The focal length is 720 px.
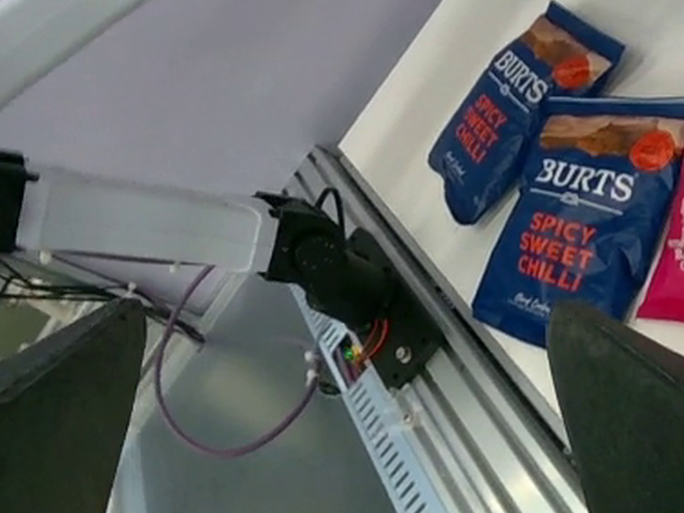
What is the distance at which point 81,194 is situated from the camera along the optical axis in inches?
19.78

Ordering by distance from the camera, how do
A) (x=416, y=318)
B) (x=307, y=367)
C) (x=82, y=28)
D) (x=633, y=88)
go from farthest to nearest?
(x=307, y=367), (x=416, y=318), (x=633, y=88), (x=82, y=28)

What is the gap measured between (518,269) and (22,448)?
47.1 cm

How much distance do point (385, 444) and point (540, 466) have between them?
6.24 inches

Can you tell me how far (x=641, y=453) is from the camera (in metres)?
0.10

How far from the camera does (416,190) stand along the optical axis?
71.9cm

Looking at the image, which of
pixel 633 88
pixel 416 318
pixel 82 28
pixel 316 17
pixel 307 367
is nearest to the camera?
pixel 82 28

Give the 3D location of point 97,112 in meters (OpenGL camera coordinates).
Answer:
(-0.281, 0.166, -0.816)

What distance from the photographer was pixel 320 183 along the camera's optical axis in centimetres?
87.4

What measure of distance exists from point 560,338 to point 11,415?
3.82 inches

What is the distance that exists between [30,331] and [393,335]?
3.556ft

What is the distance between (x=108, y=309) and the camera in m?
0.13

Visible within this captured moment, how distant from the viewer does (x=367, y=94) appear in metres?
0.91

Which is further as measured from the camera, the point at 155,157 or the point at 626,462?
the point at 155,157

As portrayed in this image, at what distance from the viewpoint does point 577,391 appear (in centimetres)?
13.1

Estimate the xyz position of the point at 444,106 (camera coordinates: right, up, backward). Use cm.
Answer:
(10.7, 15.7, -74.0)

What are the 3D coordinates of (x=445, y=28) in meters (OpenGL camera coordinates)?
(0.119, 0.260, -0.798)

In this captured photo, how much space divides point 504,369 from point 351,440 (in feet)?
0.56

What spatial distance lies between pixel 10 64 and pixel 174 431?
0.57 meters

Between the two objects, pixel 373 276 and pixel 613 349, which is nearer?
pixel 613 349

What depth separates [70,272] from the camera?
0.90m

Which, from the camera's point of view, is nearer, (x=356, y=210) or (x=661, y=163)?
(x=661, y=163)

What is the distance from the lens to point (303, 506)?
663mm
